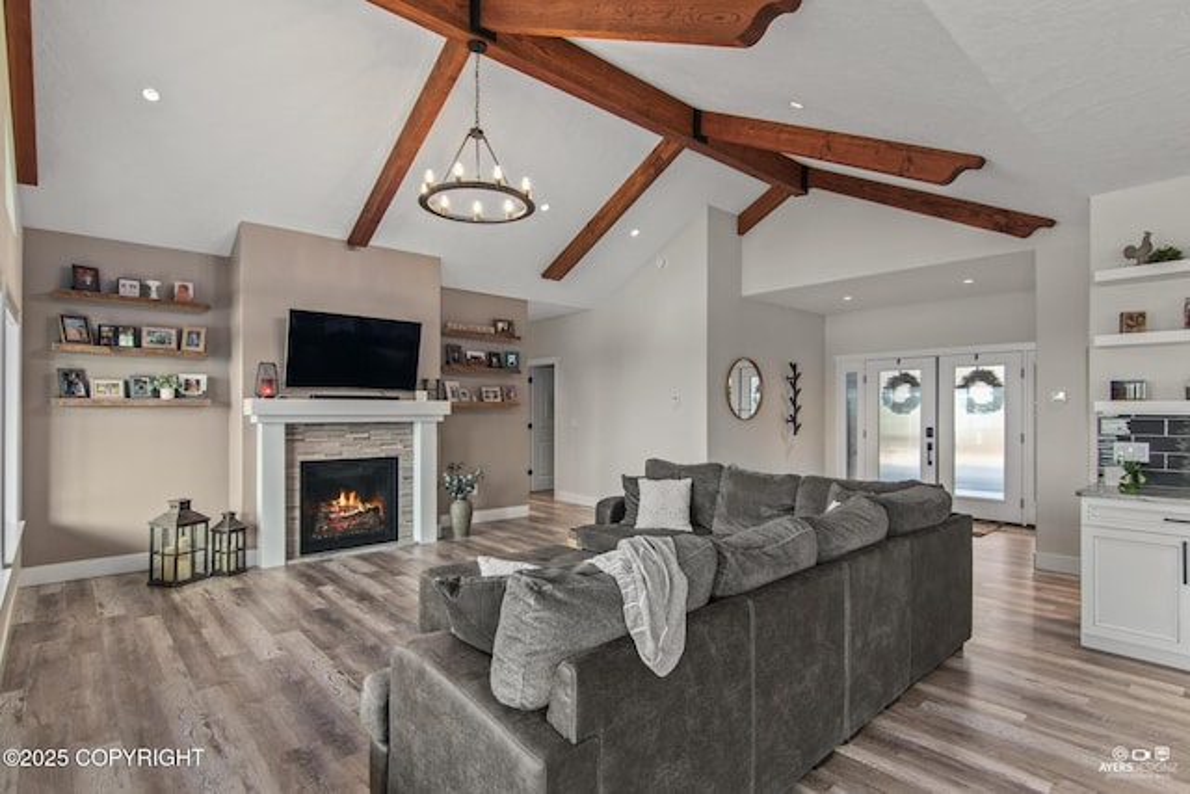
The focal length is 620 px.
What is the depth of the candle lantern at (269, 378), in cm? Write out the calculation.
Endpoints: (267, 361), (267, 398)
Real size ≈ 31.9 cm
Apparent size = 398 − 361 = 37 px
Distance = focal length × real size / apparent size = 620 × 31.9 / 37 = 534.5 cm
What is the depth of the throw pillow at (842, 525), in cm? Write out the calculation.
Endpoints: (816, 538), (885, 511)
Real size ≈ 33.6 cm
Apparent size = √((885 − 816)² + (538 − 511)²) = 74 px
Distance = focal length × real size / apparent size = 620 × 33.6 / 74 = 281.5 cm
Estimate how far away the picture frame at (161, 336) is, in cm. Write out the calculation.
Endpoints: (140, 337), (178, 338)
Real size ≈ 32.8 cm
Apparent size = √((178 − 140)² + (338 − 337)²) = 38 px
Distance = focal length × real size / apparent size = 620 × 32.8 / 38 = 535.2 cm
